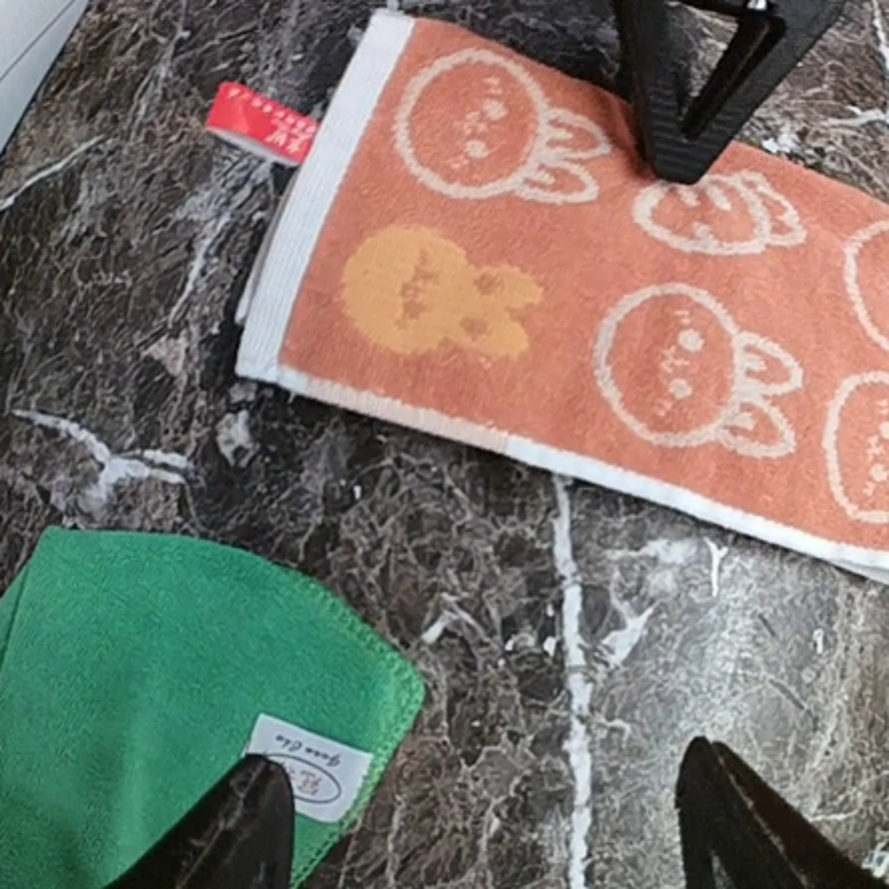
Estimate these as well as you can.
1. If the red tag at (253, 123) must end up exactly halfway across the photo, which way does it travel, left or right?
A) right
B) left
A
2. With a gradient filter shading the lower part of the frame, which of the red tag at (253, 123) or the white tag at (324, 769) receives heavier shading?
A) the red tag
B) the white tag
B
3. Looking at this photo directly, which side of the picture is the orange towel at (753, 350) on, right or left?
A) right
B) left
A
